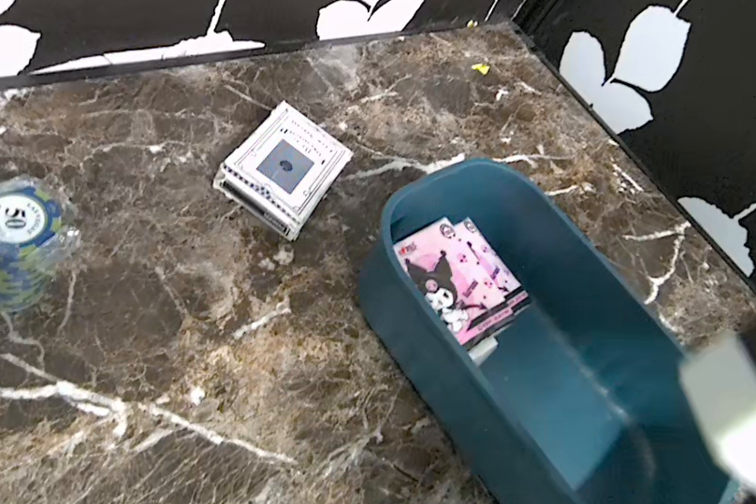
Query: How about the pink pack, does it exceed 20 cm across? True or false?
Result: false
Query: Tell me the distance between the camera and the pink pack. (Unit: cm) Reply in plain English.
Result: Around 38.3 cm.
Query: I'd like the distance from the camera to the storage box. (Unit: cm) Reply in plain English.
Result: It's roughly 32.6 cm from the lens.
